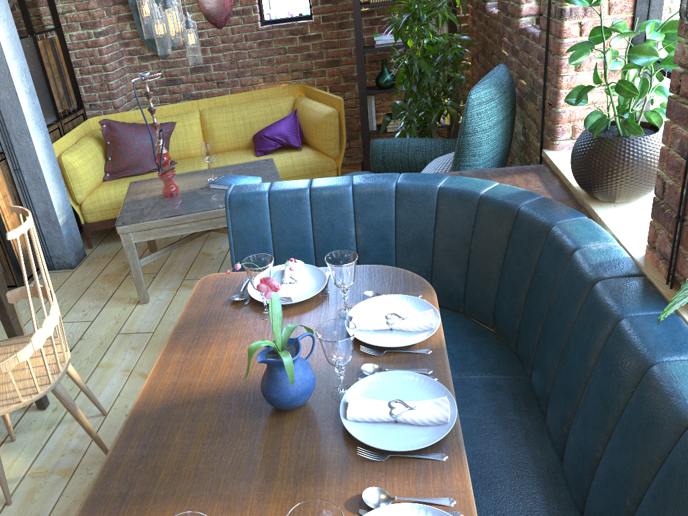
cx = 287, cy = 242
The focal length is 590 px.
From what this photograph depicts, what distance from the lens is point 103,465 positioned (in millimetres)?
1370

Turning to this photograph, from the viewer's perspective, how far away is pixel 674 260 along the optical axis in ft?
4.58

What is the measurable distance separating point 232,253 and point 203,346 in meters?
0.76

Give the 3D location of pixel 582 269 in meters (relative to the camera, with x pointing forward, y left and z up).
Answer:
(1.59, -0.79, -0.07)

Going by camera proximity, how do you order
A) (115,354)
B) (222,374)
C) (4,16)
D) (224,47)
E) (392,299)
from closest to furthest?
(222,374) < (392,299) < (115,354) < (4,16) < (224,47)

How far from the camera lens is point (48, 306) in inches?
138

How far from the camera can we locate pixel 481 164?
2474mm

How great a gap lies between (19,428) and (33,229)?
103cm

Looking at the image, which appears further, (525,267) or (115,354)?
(115,354)

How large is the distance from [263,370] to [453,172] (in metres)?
1.27

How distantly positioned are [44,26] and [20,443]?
321 centimetres

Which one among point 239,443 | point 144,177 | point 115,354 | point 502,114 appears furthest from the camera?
point 144,177

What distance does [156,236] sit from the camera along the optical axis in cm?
321

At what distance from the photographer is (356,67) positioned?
15.1 ft

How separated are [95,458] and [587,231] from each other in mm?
1944

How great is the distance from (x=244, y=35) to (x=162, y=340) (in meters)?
2.66

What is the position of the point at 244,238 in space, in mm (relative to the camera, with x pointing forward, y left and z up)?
(2444, 180, 16)

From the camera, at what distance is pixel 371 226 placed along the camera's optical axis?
92.5 inches

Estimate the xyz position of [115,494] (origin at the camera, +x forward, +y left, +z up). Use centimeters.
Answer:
(129, 37, -55)

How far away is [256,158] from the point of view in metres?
4.30

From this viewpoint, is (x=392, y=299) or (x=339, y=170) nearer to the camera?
(x=392, y=299)

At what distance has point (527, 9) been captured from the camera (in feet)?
9.26

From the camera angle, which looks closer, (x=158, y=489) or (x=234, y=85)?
(x=158, y=489)
